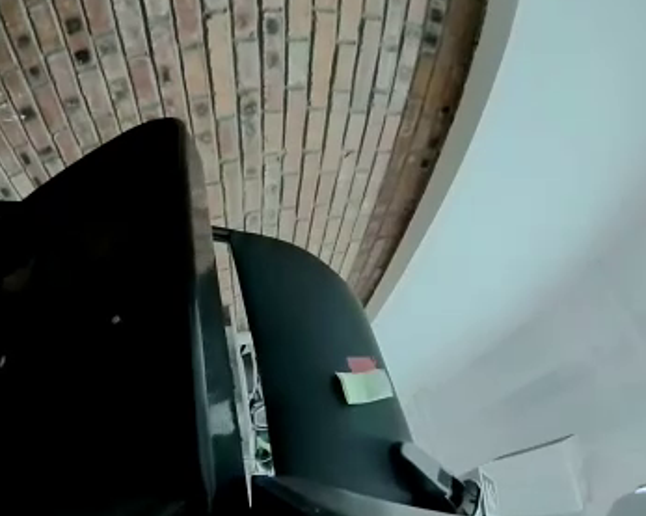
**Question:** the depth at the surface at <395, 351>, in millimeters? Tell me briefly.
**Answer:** From the lens, the surface at <395, 351> is about 1789 millimeters away.

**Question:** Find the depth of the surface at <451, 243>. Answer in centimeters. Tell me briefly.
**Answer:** The surface at <451, 243> has a depth from the camera of 110.3 centimeters.

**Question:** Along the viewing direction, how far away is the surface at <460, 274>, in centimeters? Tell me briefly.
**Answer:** Looking through the camera, the surface at <460, 274> is about 129.8 centimeters away.

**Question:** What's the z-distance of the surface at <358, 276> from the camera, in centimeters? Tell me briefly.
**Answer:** From the viewpoint of this photo, the surface at <358, 276> is 132.6 centimeters away.

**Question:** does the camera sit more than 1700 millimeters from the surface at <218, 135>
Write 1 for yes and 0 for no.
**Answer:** 0

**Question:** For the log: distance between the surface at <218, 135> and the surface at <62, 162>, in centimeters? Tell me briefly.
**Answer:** Going straight from the surface at <218, 135> to the surface at <62, 162> covers 40.6 centimeters.

